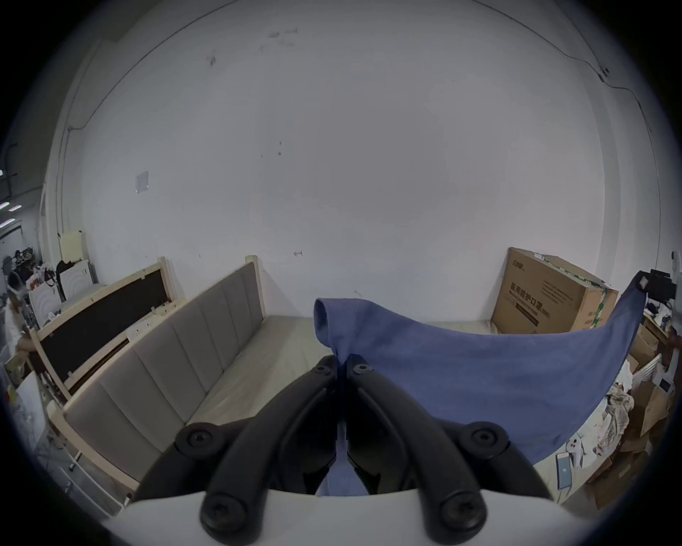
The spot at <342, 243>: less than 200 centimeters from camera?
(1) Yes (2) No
1
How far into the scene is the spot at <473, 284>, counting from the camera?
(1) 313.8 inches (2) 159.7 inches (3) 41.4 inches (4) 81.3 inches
3
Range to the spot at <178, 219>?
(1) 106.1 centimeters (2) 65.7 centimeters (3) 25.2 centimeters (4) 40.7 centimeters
1
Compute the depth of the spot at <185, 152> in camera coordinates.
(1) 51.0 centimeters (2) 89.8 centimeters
2
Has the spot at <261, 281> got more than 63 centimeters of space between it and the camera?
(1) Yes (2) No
1
